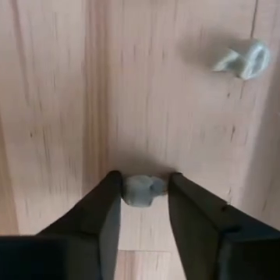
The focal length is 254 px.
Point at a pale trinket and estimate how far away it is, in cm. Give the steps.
Pixel: (140, 190)
Opposite edges: (144, 175), (144, 206)
Size in the image = 206 - 175 = 31 px
Real size ≈ 1.1 cm
Distance from the camera = focal length * real size / size in the image = 254 * 1.1 / 31 = 9.0 cm
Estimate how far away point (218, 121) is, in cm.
7.7
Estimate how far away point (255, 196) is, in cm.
8.8
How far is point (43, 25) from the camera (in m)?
0.073
